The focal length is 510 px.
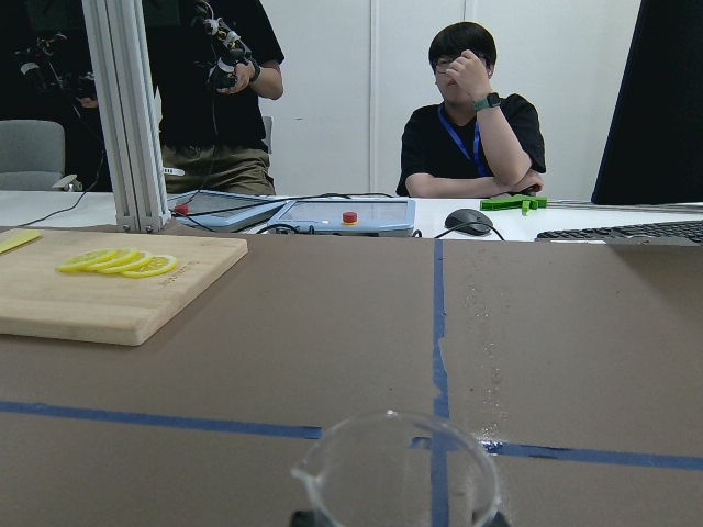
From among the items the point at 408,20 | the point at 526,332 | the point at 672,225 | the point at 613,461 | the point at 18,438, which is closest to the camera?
the point at 613,461

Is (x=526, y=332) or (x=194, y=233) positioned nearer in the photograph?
(x=526, y=332)

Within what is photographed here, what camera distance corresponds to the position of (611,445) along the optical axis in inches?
11.59

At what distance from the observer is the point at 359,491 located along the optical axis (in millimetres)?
260

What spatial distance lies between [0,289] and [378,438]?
401 millimetres

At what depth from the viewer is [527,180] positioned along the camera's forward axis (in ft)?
4.607

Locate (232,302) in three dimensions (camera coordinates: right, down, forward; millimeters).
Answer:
(-116, 39, 488)

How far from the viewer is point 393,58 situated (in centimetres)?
237.0

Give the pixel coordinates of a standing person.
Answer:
[215,89]

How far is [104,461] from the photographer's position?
0.943 feet

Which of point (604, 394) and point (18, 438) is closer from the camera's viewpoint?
point (18, 438)

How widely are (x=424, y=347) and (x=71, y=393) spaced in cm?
25.8

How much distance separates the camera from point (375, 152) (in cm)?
252.1

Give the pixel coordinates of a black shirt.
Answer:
(473,121)

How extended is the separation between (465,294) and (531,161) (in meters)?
1.043

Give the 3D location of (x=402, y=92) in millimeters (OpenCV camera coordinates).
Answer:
(237, -805, 2416)

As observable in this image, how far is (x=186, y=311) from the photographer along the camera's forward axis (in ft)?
1.543

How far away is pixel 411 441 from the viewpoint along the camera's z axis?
0.295 m

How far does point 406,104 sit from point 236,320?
2.167 meters
